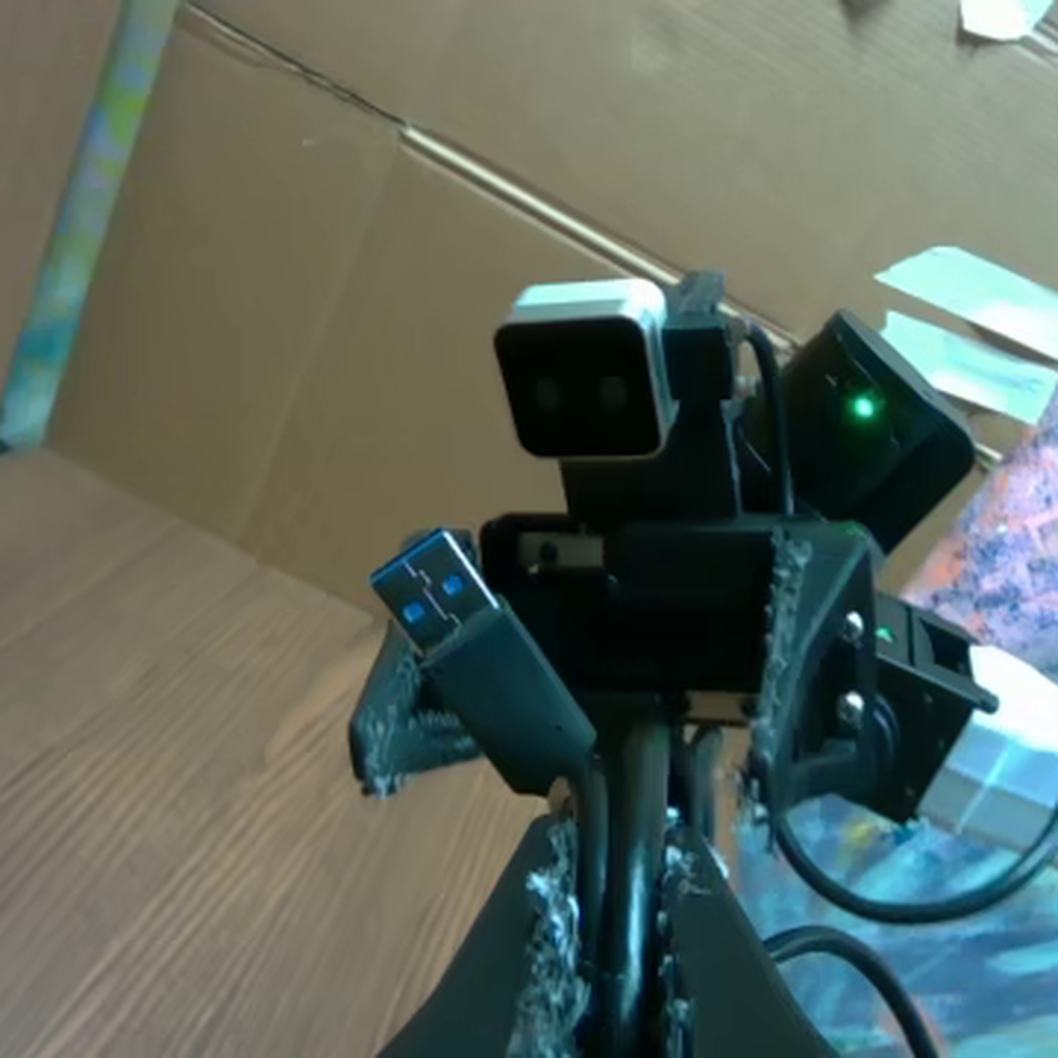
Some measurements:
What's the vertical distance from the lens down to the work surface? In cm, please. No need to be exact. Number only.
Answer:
54
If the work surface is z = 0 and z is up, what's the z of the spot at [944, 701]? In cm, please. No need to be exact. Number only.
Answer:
43
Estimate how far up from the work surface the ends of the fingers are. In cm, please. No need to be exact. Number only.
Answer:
48
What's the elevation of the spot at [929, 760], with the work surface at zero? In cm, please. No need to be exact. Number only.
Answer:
41
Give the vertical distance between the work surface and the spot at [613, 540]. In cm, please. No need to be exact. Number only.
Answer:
44
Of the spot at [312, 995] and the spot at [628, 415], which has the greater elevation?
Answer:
spot at [628, 415]
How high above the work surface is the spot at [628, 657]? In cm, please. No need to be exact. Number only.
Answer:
41
